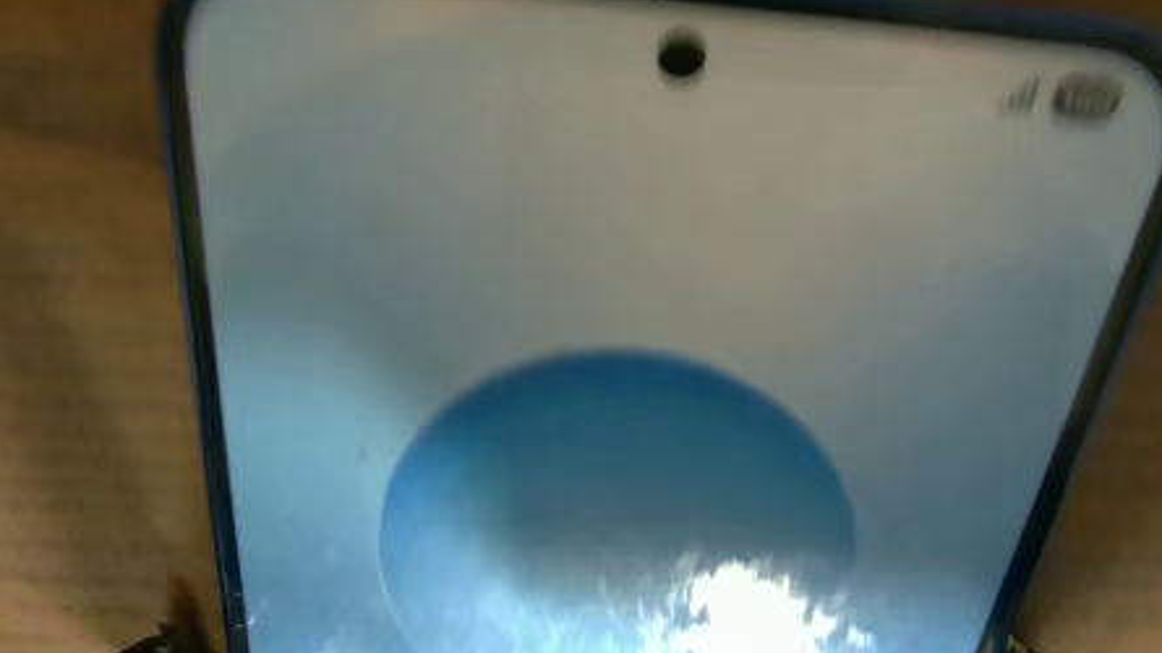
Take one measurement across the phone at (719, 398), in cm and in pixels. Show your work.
Actual span ~ 7.8 cm
Endpoints: (199, 398), (1098, 398)
Span in pixels = 1098 - 199 = 899 px
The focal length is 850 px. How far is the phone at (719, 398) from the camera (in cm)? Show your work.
Depth = focal length * actual span / span in pixels = 850 * 7.8 / 899 = 7.4 cm
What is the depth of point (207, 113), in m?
0.064
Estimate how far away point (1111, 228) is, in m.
0.066
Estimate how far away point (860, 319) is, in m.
0.069
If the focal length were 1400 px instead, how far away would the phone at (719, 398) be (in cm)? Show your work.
Depth = focal length * actual span / span in pixels = 1400 * 7.8 / 899 = 12.1 cm
